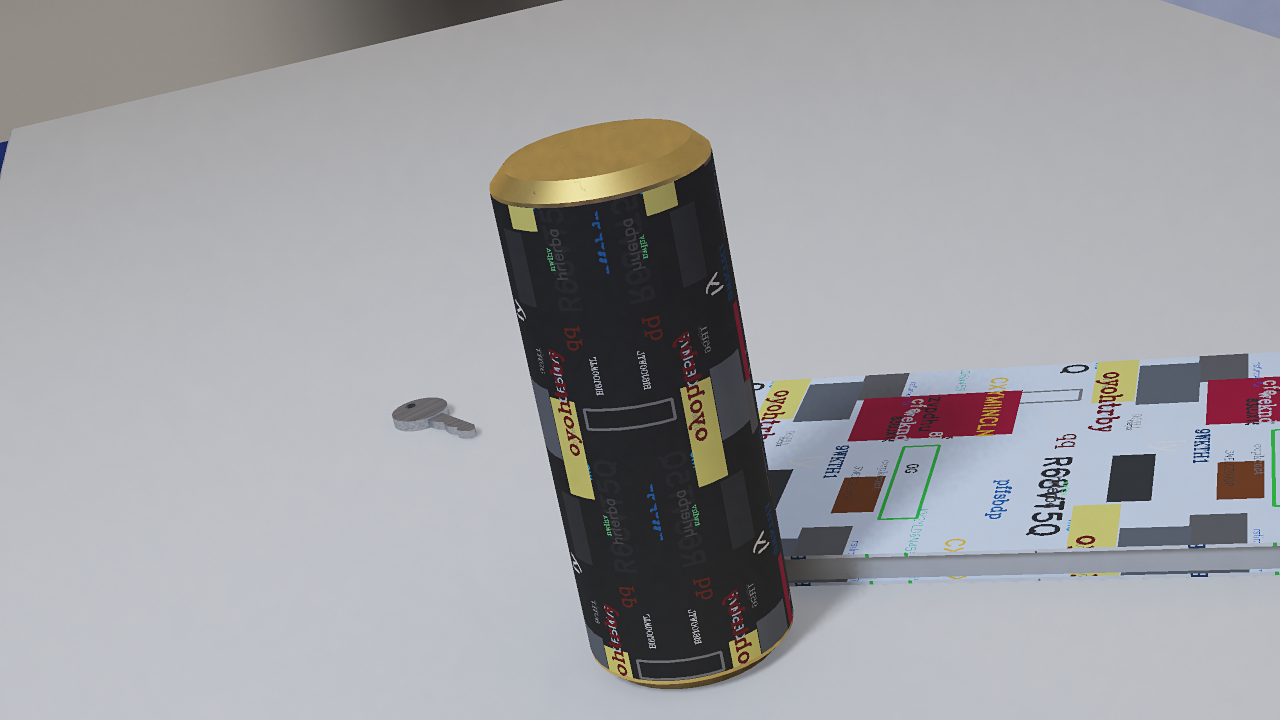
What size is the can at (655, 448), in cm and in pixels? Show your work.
Real size ≈ 14.0 cm
Endpoints: (591, 125), (703, 685)
Apparent size = √((703 - 591)² + (685 - 125)²) = 571 px
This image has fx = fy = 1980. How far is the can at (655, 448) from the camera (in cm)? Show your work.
Depth = focal length · real size / apparent size = 1980 · 14.0 / 571 = 48.5 cm
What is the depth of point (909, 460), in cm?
56.7
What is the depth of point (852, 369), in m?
0.66
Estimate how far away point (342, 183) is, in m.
1.00
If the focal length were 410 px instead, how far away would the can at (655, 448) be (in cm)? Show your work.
Depth = focal length · real size / apparent size = 410 · 14.0 / 571 = 10.1 cm
